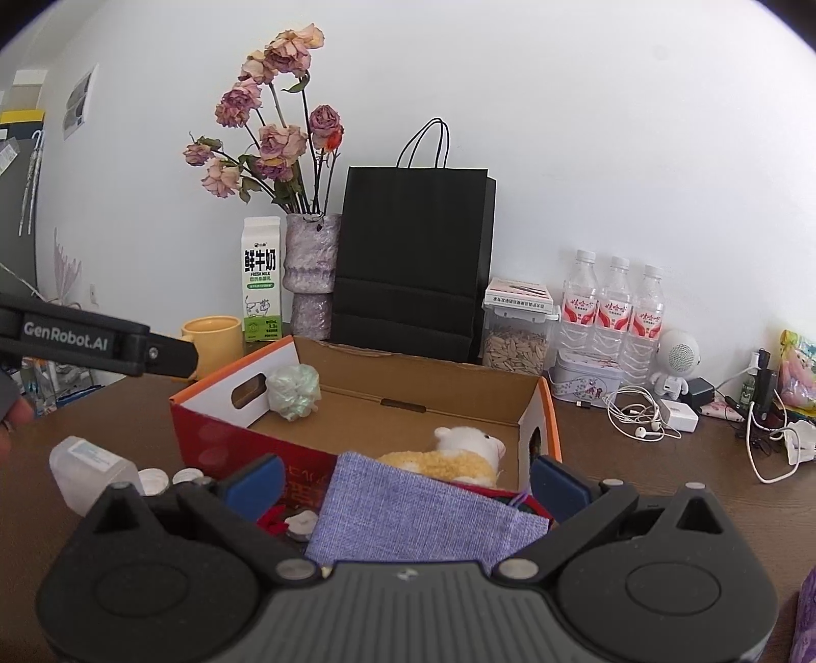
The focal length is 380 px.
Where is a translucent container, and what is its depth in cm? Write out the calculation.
Position in the image: (516, 337)
Edge pixels: (483, 337), (548, 344)
Apparent size = √((548 − 483)² + (344 − 337)²) = 65 px
True size ≈ 10.4 cm
Depth = focal length × true size ÷ apparent size = 380 × 10.4 ÷ 65 = 60.8 cm
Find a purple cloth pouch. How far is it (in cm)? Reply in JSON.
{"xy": [381, 512], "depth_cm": 23.3}
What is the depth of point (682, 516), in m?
0.064
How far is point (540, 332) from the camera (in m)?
0.556
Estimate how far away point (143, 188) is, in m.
0.939
